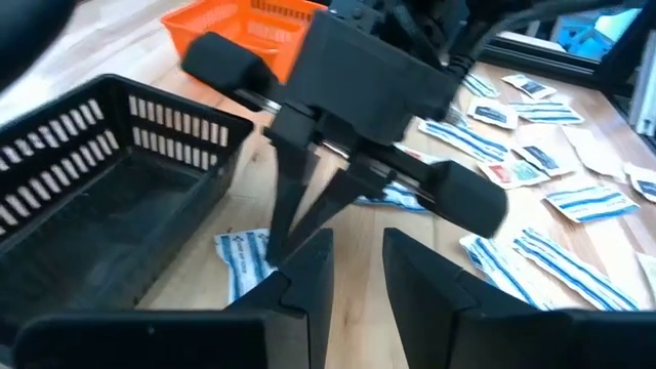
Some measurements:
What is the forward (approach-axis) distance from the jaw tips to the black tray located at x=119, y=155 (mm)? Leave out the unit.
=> 141
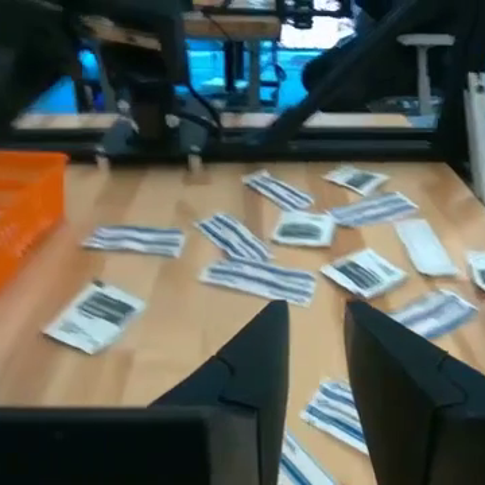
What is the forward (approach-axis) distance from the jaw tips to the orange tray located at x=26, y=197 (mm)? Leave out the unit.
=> 247
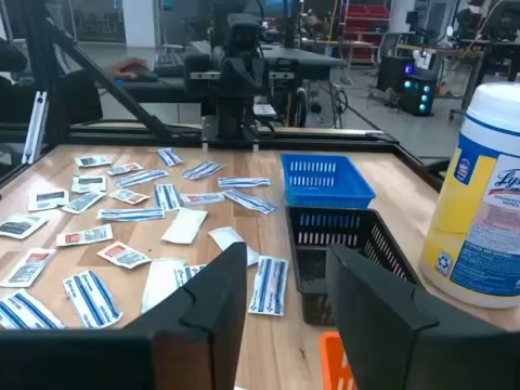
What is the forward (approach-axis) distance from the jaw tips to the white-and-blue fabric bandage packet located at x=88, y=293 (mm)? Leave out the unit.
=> 197
